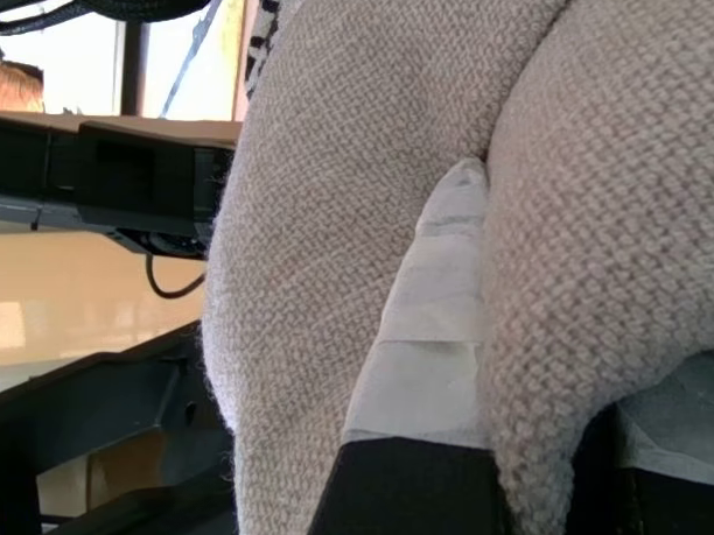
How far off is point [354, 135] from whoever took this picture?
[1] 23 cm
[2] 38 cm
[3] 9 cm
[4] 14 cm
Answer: [4] 14 cm
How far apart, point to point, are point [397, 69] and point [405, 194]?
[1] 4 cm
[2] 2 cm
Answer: [2] 2 cm
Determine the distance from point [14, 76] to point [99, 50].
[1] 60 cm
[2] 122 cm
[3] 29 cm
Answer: [3] 29 cm
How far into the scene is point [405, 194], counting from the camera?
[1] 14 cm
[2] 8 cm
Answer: [1] 14 cm
